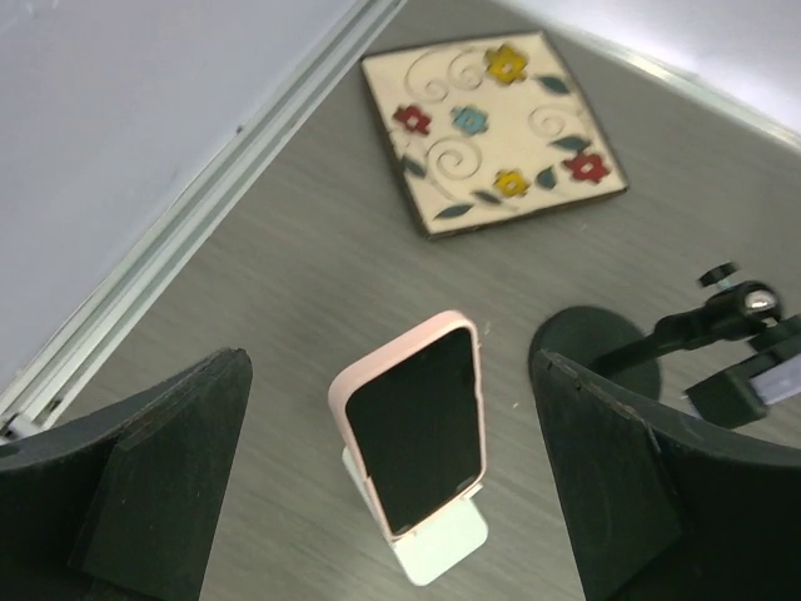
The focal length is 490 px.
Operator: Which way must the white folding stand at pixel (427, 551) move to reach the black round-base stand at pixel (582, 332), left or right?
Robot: Right.
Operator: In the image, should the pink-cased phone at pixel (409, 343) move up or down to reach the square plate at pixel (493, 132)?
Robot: Up.
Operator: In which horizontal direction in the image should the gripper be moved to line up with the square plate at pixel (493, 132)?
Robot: Right.
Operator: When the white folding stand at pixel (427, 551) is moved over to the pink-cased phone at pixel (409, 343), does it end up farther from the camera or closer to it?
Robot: Closer.
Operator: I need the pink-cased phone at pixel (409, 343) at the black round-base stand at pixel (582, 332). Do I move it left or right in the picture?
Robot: Right.
